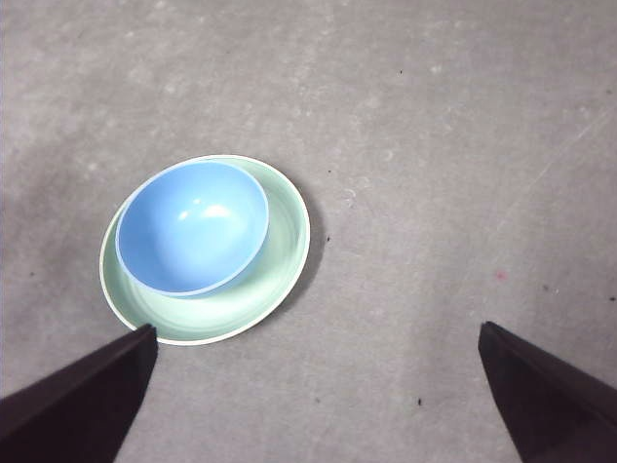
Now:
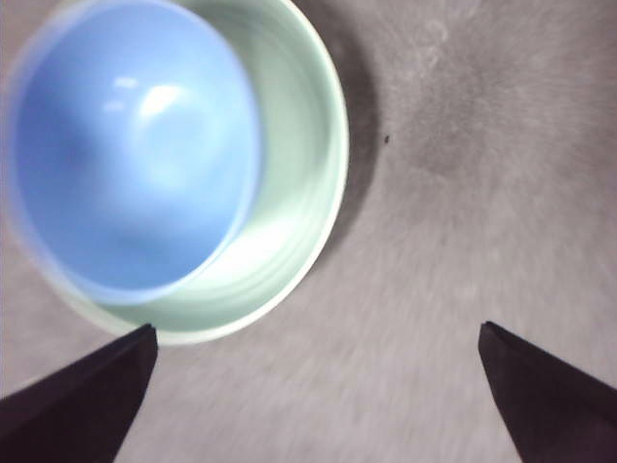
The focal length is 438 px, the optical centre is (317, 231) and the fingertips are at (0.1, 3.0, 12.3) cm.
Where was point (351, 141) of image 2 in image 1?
[310, 237]
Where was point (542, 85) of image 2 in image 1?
[401, 214]
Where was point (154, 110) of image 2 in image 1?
[204, 220]
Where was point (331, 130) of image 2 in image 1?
[300, 230]
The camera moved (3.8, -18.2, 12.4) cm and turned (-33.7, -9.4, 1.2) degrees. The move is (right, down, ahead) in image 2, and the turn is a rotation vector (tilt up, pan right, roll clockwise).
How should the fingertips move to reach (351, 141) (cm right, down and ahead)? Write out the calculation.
In image 1: (310, 237)
Lens distortion: small
Without the rotation = (310, 237) rotated by (33.7, 9.4, -1.2) degrees = (387, -56)
Parallax in y = -56 − 141 = -197 px
Pixels from centre = -56 − 231 = -287 px
Depth = (focal length × move down − pixels from centre × move ahead) ÷ parallax = (438 × (-18.2) − (-287) × 12.4) ÷ (-197) = (-7971.6 − (-3558.8)) ÷ (-197) = -4412.8 ÷ (-197) = 22.4 cm
Right of the camera = (x − centre x) × depth ÷ focal length = (351 − 317) × 22.4 ÷ 438 = 1.7 cm
Down from the camera = (y − centre y) × depth ÷ focal length = (141 − 231) × 22.4 ÷ 438 = -4.6 cm
Offset = (right, down, depth) − fingertips = (1.7, -4.6, 22.4) − (0.1, 3.0, 12.3) = (1.6, -7.6, 10.1) cm
Is that point where the fingertips would close? no
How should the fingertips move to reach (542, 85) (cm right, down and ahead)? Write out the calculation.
In image 1: (401, 214)
Lens distortion: small
Without the rotation = (401, 214) rotated by (33.7, 9.4, -1.2) degrees = (508, -101)
Parallax in y = -101 − 85 = -186 px
Pixels from centre = -101 − 231 = -332 px
Depth = (focal length × move down − pixels from centre × move ahead) ÷ parallax = (438 × (-18.2) − (-332) × 12.4) ÷ (-186) = (-7971.6 − (-4116.8)) ÷ (-186) = -3854.8 ÷ (-186) = 20.7 cm
Right of the camera = (x − centre x) × depth ÷ focal length = (542 − 317) × 20.7 ÷ 438 = 10.6 cm
Down from the camera = (y − centre y) × depth ÷ focal length = (85 − 231) × 20.7 ÷ 438 = -6.9 cm
Offset = (right, down, depth) − fingertips = (10.6, -6.9, 20.7) − (0.1, 3.0, 12.3) = (10.5, -9.9, 8.4) cm
Is that point where the fingertips would close? no
